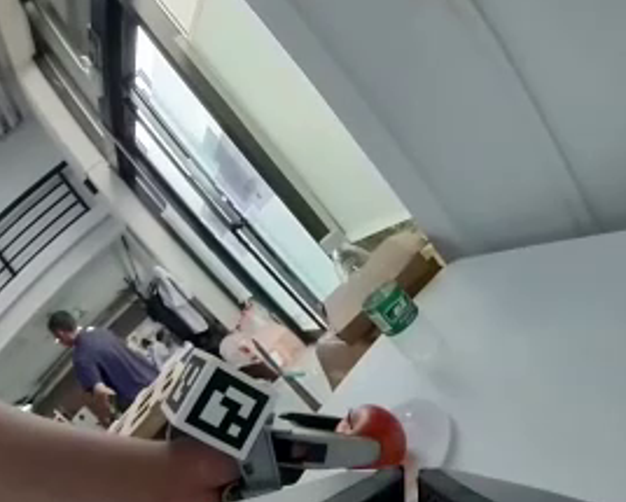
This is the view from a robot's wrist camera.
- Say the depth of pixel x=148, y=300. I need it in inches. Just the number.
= 148.8
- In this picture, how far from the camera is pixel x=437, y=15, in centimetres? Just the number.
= 47.8
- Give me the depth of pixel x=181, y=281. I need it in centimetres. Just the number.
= 379.9
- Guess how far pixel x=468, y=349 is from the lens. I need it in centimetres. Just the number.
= 42.2
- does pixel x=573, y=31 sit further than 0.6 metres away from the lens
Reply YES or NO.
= NO
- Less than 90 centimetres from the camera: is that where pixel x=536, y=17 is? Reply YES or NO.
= YES
